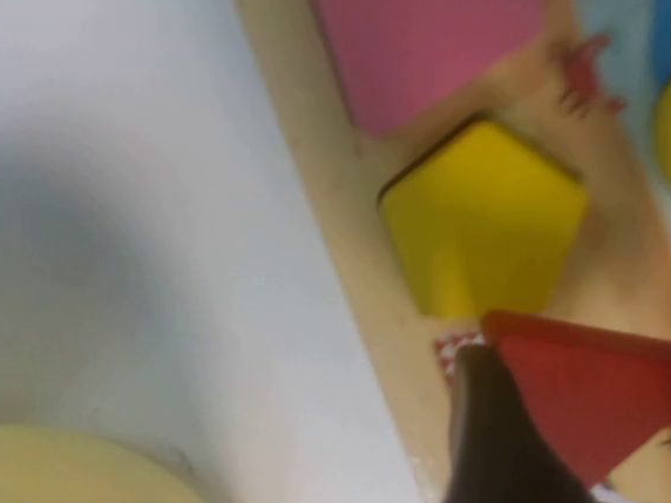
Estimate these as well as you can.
How far back from the lens is the yellow pentagon at (482,216)? Roughly is fine. Tell me briefly.
Answer:
14cm, roughly.
How far back from the lens is the spot at (447,34)? Roughly is fine. Tell me briefly.
Answer:
13cm, roughly.
How far back from the lens is the pink square at (429,34)? Roughly is fine. Tell me briefly.
Answer:
13cm, roughly.
